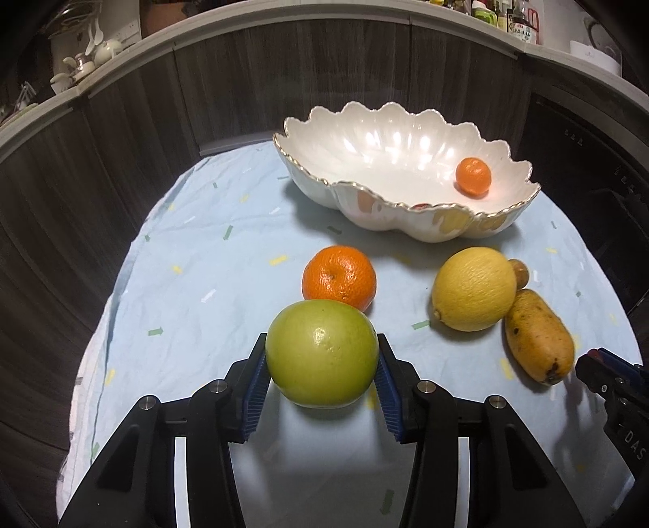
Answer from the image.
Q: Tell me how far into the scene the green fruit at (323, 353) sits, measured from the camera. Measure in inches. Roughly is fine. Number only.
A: 3
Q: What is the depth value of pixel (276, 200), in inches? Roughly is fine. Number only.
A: 10
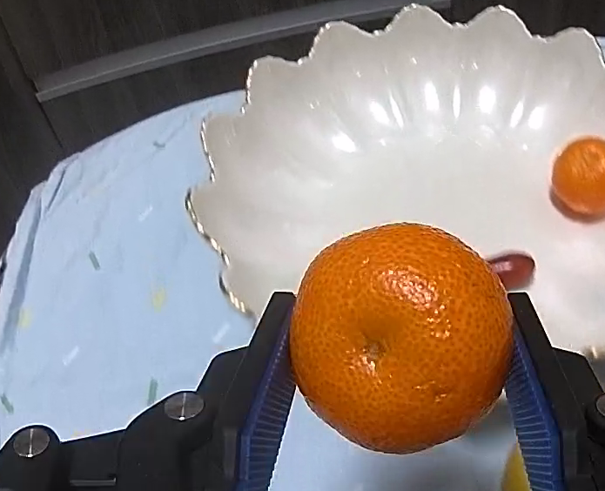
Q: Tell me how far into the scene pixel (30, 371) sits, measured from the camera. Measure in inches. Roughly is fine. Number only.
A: 11
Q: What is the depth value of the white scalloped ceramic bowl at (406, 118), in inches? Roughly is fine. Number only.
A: 14
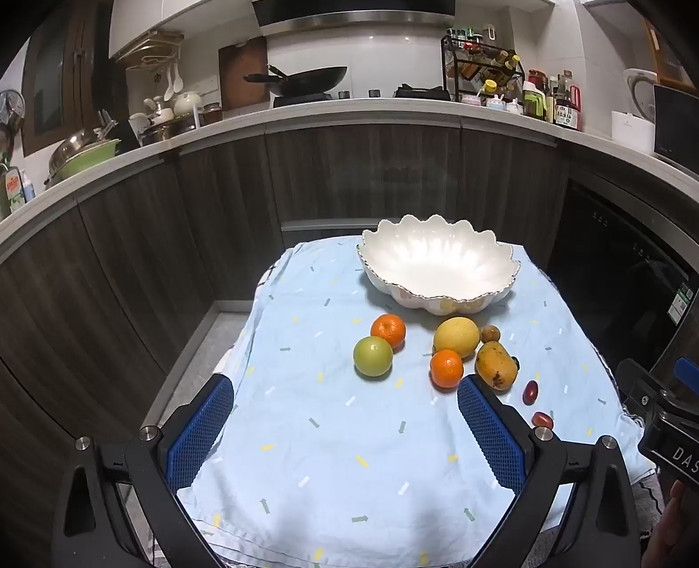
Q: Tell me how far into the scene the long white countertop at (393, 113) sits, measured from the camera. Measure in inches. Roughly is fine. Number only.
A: 26
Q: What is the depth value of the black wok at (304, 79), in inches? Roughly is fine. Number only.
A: 30
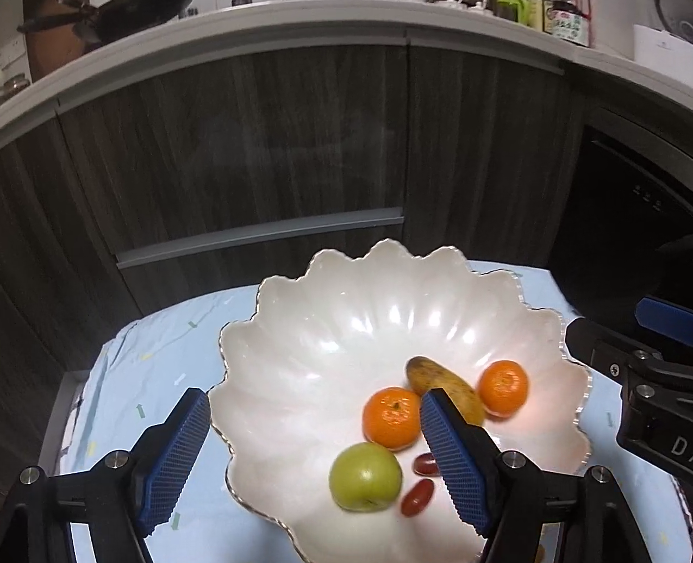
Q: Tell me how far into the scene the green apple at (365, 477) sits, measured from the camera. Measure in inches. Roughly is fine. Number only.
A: 7
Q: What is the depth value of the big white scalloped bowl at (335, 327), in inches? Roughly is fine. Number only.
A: 12
